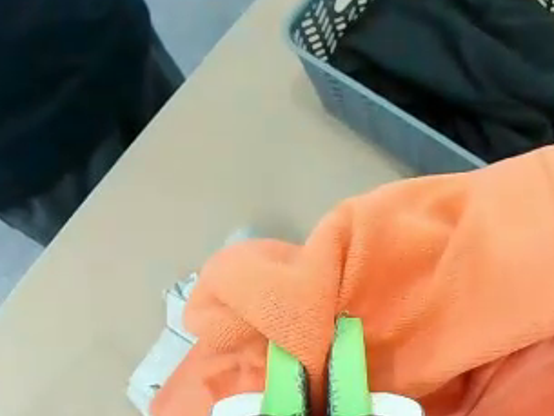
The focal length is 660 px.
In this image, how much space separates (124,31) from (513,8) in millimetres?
447

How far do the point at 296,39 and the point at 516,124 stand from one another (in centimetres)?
19.3

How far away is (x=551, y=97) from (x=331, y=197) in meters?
0.22

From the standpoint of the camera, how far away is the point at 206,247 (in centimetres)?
61.1

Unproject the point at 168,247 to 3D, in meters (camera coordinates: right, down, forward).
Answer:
(-0.103, 0.039, 0.620)

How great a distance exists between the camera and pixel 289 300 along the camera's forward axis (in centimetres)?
12.9

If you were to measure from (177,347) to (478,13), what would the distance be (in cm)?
39.1

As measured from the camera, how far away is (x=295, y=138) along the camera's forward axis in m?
0.62

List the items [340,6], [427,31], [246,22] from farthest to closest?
[246,22] → [340,6] → [427,31]

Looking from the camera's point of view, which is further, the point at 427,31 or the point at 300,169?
the point at 300,169

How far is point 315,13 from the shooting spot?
545 millimetres

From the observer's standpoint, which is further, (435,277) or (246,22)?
(246,22)

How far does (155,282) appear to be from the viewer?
0.61 m

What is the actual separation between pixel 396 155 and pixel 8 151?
0.42 m

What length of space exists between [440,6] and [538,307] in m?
0.45

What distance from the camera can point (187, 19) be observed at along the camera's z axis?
178.3 cm

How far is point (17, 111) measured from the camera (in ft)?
2.20

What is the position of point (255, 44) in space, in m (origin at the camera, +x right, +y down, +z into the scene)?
(-0.023, -0.168, 0.666)

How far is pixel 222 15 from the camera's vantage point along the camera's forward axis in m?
1.76

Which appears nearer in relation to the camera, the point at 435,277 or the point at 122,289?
the point at 435,277

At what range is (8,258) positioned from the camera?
1.63 meters

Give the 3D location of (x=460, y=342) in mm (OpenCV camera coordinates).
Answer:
(39, 30, 137)

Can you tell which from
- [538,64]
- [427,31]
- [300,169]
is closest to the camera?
[538,64]
